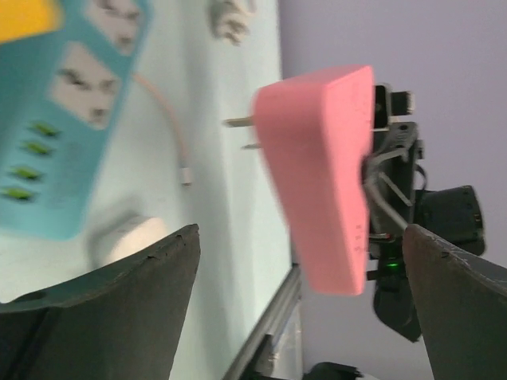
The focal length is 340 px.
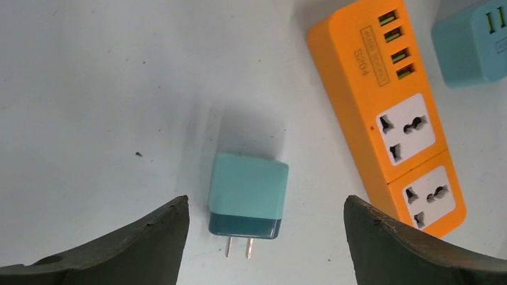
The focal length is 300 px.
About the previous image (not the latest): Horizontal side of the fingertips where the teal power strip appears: left
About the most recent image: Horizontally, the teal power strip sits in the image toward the right.
